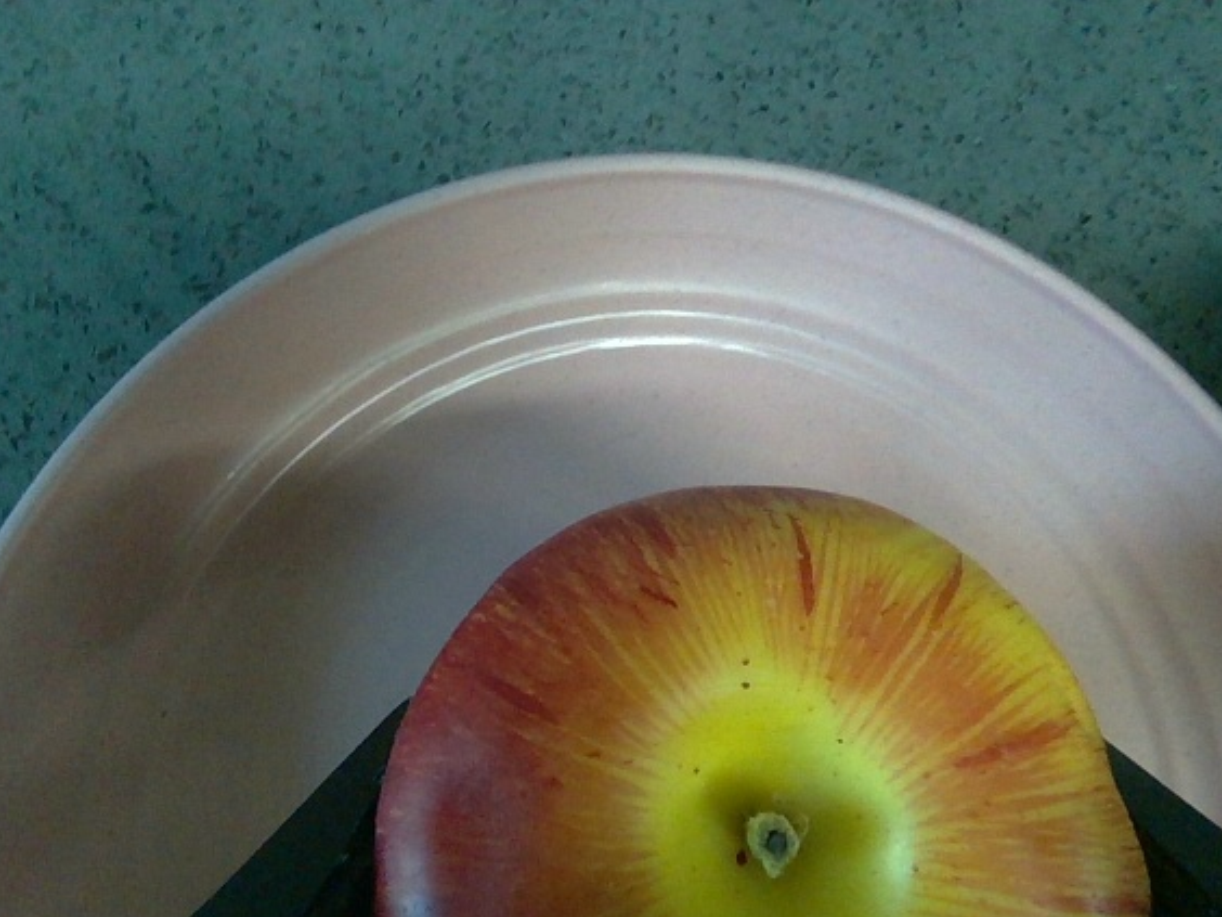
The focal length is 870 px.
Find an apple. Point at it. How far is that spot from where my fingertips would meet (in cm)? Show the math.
Where the fingertips would meet: at (707, 713), depth: about 10.2 cm
Apple: at (746, 766), depth: about 6.9 cm
Forward = object depth - fingertip depth = 6.9 - 10.2 = -3.3 cm
Right of the fingertips: about 0.0 cm
Down from the fingertips: about -0.2 cm
Distance = sqrt(forward^2 + right^2 + down^2) = sqrt((-3.3)^2 + 0.0^2 + (-0.2)^2) = 3.3 cm
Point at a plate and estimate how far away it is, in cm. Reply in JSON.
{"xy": [239, 562], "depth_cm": 13.1}
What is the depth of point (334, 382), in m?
0.14
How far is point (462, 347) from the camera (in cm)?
14.1
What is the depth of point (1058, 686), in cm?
7.3
